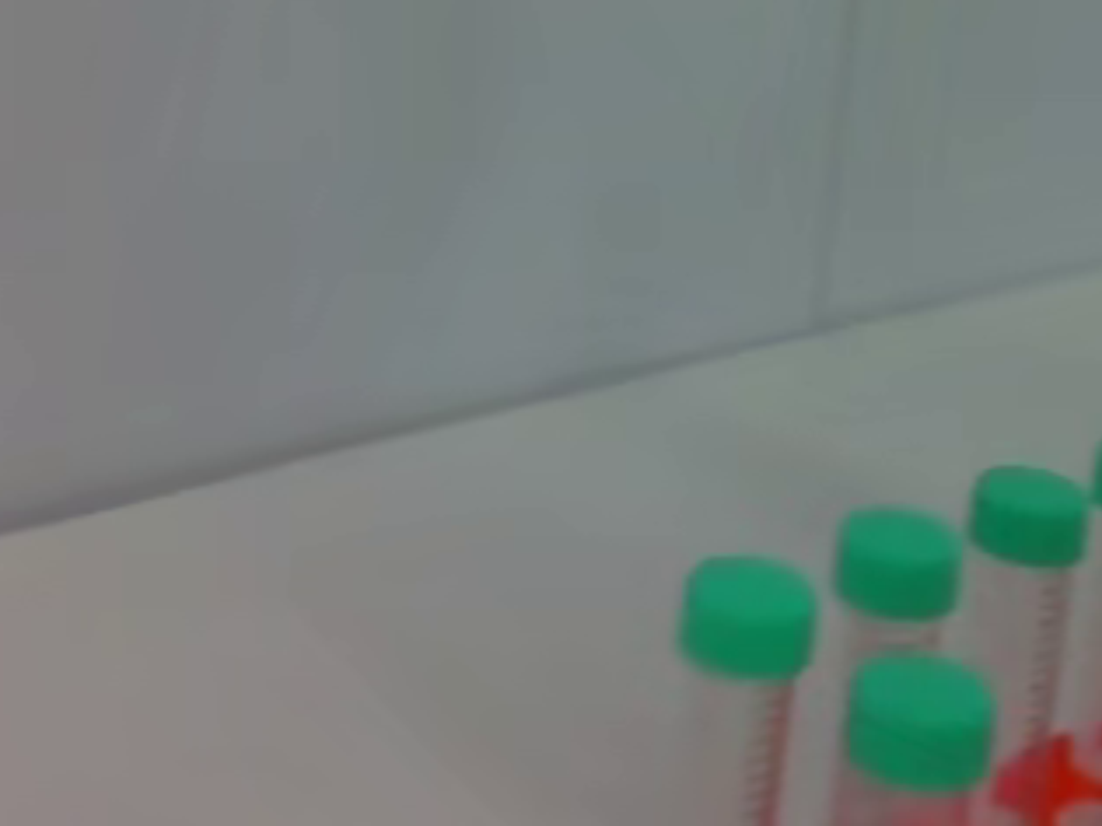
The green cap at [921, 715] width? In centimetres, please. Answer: 2.0 cm
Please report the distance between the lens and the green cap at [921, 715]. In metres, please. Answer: 0.296 m
